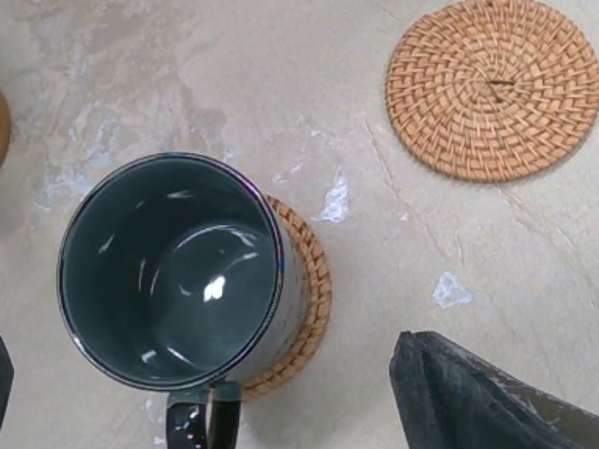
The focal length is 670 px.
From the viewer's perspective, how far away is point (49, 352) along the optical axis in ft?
1.135

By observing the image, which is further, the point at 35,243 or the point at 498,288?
the point at 35,243

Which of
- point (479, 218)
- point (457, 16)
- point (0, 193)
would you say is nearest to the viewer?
point (479, 218)

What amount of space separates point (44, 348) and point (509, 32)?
0.944ft

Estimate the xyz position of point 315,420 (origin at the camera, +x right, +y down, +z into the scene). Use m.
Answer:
(0.007, 0.092, 0.316)

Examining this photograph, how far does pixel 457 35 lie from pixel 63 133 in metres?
0.221

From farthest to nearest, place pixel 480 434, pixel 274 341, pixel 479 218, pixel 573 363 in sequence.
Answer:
pixel 479 218 > pixel 573 363 > pixel 274 341 > pixel 480 434

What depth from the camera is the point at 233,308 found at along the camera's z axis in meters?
0.326

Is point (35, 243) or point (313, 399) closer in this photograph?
point (313, 399)

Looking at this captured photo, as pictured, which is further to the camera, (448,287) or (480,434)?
(448,287)

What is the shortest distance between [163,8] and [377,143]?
5.94 inches

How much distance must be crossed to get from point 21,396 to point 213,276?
125 millimetres

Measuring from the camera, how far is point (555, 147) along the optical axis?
0.324 meters

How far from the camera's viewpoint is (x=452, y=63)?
0.342 meters

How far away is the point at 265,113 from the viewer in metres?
0.359

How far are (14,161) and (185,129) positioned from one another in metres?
0.105

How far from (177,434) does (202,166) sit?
0.326 ft

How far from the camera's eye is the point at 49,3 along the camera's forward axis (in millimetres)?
401

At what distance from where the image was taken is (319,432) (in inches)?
12.37

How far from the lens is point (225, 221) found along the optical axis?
1.062ft

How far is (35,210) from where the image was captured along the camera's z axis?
0.368m

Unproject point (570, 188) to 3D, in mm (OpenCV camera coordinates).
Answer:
(124, -16, 323)

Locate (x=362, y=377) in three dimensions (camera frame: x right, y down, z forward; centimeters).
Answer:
(2.9, 7.2, 31.7)
